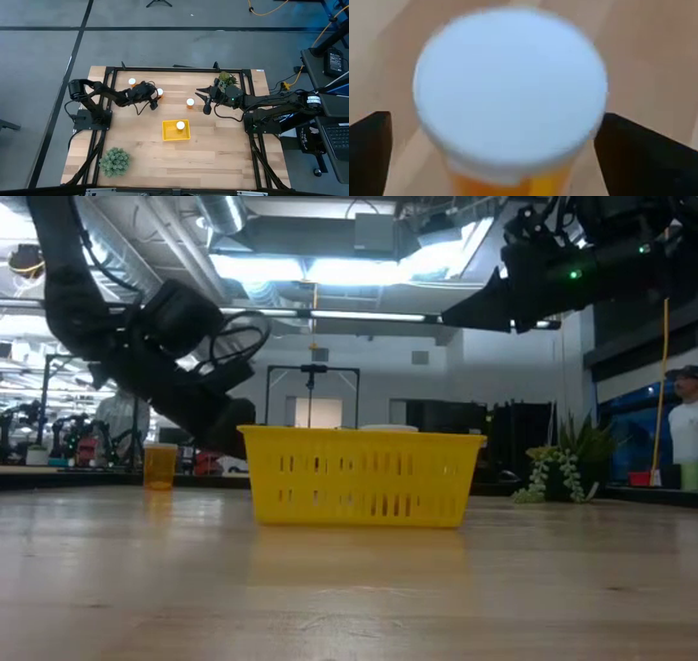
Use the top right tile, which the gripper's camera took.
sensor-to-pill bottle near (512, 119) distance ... 3.7 inches
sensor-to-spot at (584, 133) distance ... 3.7 inches
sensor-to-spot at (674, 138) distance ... 6.5 inches
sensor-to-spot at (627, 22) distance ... 7.8 inches
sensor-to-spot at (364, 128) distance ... 3.5 inches
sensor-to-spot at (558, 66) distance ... 4.0 inches
